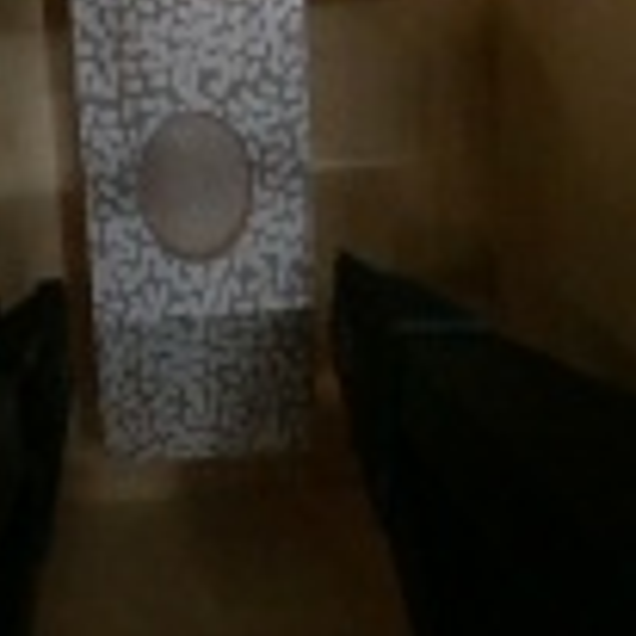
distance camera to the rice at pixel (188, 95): 15 centimeters
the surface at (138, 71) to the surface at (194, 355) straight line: 4 centimeters
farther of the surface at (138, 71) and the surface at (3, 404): The surface at (138, 71)
